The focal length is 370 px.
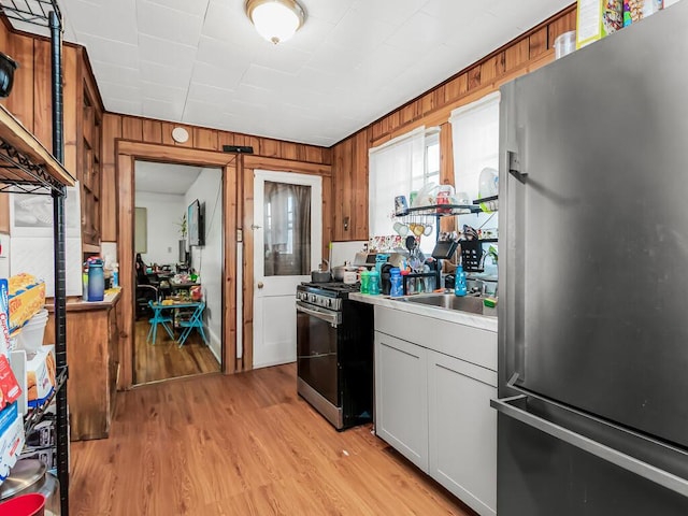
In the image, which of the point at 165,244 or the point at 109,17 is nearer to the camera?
the point at 109,17

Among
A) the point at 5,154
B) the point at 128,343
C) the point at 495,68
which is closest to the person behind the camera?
the point at 5,154

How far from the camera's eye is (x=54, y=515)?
42.7 inches

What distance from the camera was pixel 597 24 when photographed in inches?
45.5

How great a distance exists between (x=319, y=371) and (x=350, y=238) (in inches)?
61.5

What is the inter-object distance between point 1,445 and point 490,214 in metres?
2.35

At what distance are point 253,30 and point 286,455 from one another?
8.11ft

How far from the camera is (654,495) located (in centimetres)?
93

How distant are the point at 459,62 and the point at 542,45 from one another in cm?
52

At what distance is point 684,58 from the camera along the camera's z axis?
85 cm

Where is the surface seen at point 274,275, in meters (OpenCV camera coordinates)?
(-0.76, 0.19, 4.02)

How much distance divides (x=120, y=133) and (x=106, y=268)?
1.22 metres

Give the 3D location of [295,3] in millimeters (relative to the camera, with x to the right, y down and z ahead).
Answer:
(-240, -1246, 1798)

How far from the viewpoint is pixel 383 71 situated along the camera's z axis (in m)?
2.52

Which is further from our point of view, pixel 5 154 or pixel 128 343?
pixel 128 343

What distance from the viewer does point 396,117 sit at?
10.5 ft

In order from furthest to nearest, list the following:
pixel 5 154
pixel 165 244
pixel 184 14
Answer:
pixel 165 244 → pixel 184 14 → pixel 5 154

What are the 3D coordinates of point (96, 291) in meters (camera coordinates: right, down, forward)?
(-1.60, 0.22, 2.36)

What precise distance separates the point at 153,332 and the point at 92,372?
316 cm

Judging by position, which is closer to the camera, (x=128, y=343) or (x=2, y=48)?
(x=2, y=48)

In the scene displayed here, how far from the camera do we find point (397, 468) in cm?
206

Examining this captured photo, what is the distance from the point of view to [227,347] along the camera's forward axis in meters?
3.74

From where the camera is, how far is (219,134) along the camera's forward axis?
3688 mm
